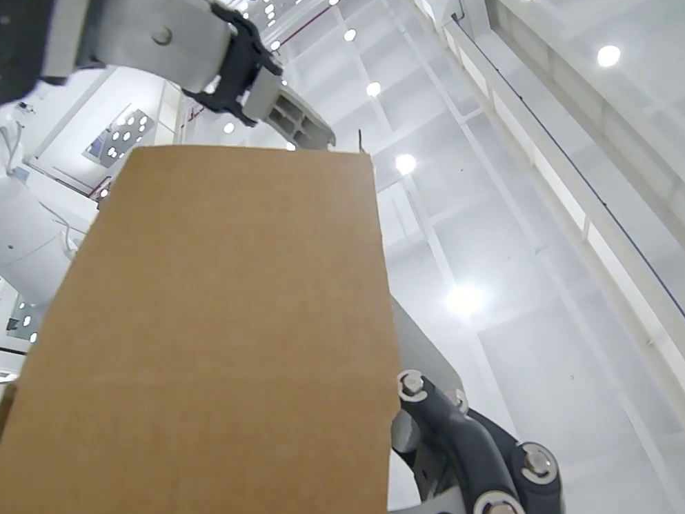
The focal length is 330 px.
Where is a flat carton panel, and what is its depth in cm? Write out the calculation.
Position in the image: (222, 374)
Endpoints: (21, 373), (395, 392)
Size in pixels = sqrt((395 - 21)^2 + (392 - 373)^2) = 374 px
True size ≈ 7.0 cm
Distance from the camera = focal length * true size / size in pixels = 330 * 7.0 / 374 = 6.2 cm
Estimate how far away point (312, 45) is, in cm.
778.7
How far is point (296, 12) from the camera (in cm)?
758.7
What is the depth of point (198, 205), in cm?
8.9
